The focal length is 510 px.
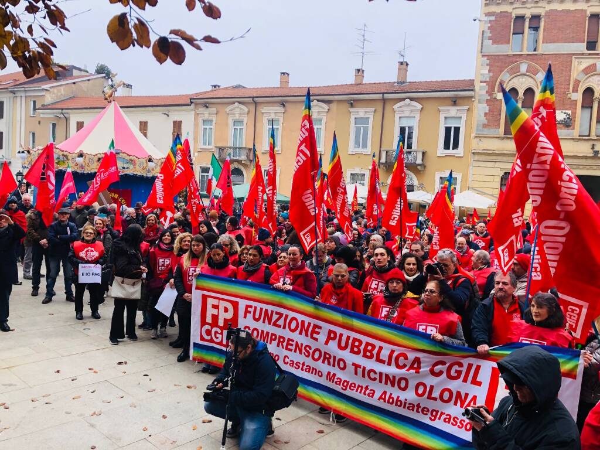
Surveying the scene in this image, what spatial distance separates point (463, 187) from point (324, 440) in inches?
1029

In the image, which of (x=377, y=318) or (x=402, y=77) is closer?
(x=377, y=318)

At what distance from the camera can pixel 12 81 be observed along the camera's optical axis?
158 ft

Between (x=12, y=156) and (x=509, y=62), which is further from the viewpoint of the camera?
(x=12, y=156)

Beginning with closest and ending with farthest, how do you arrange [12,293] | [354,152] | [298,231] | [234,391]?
[234,391] < [298,231] < [12,293] < [354,152]

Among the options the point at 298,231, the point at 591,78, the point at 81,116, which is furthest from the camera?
the point at 81,116

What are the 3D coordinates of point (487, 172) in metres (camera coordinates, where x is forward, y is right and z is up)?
(28.50, 10.51, 2.94)

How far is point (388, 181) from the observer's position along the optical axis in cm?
3003

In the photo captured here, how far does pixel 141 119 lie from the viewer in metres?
39.0

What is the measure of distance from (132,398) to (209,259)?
2.03 m

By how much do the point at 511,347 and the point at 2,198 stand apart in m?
9.45

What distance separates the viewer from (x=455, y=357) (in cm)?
452

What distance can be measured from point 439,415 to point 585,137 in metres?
26.8

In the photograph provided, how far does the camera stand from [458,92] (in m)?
28.8

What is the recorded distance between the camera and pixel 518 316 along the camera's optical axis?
5.00 metres

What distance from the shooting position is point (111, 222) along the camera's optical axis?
37.9 feet

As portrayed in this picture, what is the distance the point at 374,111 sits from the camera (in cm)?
3161

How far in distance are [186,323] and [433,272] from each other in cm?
373

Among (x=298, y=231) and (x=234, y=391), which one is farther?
(x=298, y=231)

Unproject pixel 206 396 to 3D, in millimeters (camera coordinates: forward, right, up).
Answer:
(4719, -869, -1598)

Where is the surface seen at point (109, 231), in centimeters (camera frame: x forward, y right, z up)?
(1043, -392, -13)

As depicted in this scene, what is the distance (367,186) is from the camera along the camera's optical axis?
1220 inches

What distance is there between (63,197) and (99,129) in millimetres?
10722
